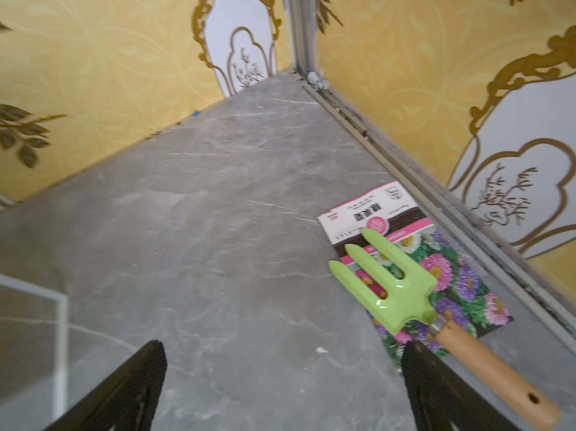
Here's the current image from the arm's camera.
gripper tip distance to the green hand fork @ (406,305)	7.9 inches
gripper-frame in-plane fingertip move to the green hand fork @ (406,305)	right 5.0 inches, then down 3.9 inches
